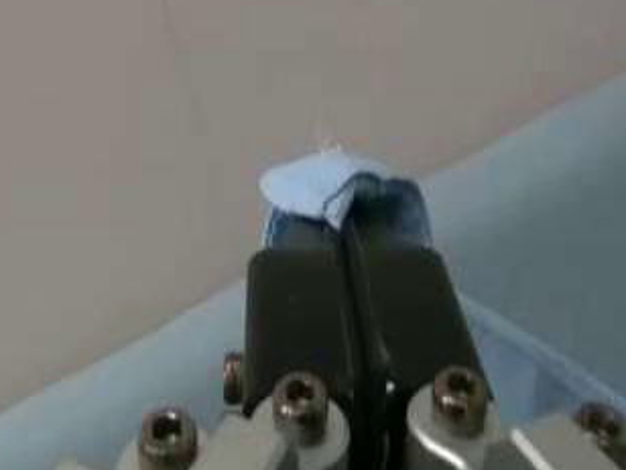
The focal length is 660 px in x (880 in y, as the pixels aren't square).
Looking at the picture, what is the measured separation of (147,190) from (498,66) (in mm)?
392

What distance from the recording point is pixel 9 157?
602mm

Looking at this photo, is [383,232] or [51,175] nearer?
[383,232]

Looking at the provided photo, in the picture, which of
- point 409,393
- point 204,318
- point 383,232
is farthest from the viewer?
point 204,318

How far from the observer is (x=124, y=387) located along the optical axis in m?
0.547

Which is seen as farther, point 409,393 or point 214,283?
point 214,283

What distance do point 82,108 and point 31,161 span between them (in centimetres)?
6.1

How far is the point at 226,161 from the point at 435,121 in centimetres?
23.1

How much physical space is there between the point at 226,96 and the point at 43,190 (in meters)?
0.190

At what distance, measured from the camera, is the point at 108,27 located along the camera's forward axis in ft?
2.035

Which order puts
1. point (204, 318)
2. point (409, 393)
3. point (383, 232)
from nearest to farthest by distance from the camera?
point (409, 393) → point (383, 232) → point (204, 318)

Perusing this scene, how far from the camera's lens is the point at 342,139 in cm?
69.9

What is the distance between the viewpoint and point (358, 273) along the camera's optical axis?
0.134m

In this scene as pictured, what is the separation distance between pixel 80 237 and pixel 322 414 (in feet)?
1.884

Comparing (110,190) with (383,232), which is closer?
(383,232)

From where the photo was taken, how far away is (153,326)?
0.659 meters

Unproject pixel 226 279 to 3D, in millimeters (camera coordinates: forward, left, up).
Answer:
(680, 91, -35)

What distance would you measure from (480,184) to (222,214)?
25.5 centimetres

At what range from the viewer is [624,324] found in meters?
0.648

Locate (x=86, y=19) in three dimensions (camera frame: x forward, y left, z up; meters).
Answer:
(0.614, 0.217, 0.154)

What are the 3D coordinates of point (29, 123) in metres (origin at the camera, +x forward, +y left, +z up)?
(0.606, 0.270, 0.079)

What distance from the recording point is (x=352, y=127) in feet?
2.292

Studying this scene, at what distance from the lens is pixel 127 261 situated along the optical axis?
25.37 inches
